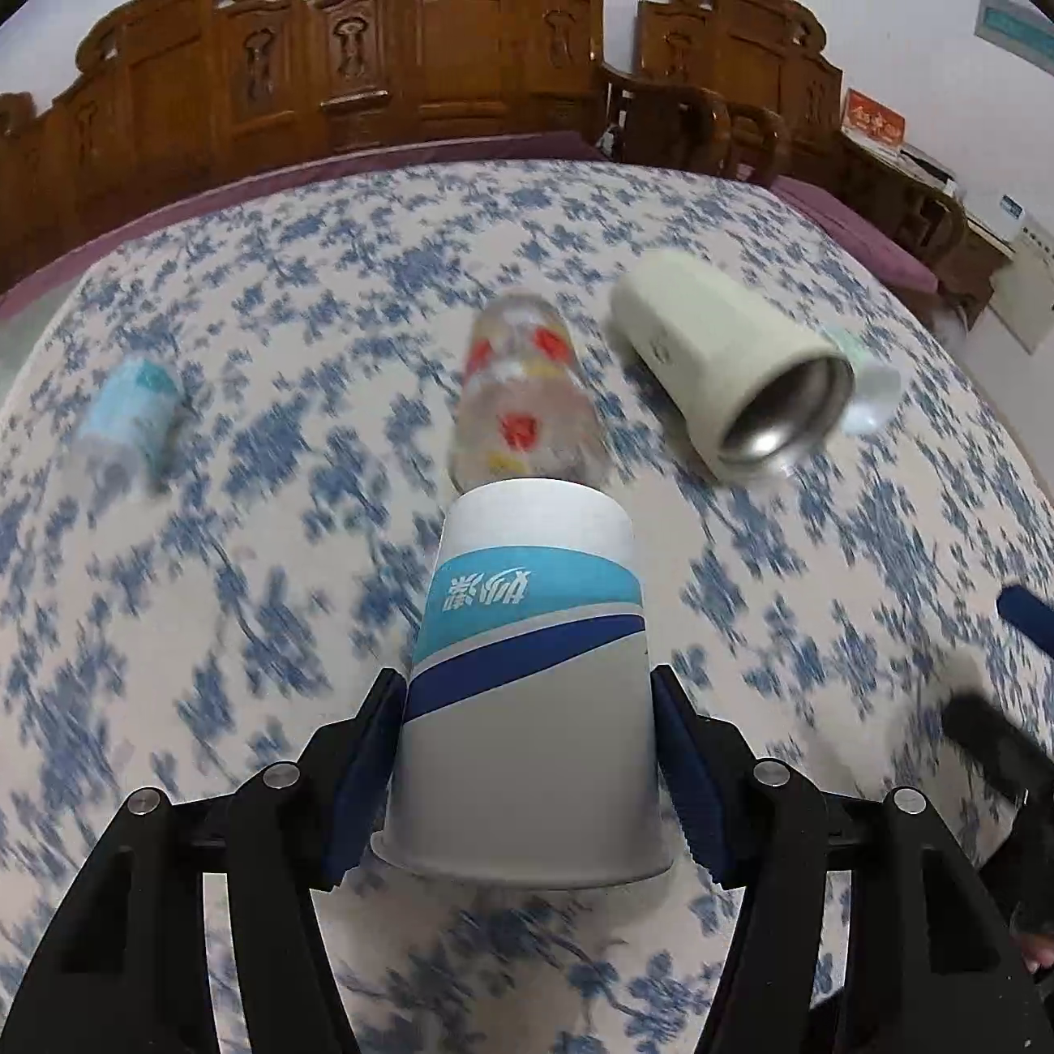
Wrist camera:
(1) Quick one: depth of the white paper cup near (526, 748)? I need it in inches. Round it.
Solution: 3 in
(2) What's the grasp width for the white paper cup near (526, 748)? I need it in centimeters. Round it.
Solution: 5 cm
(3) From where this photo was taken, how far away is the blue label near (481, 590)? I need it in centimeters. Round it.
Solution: 10 cm
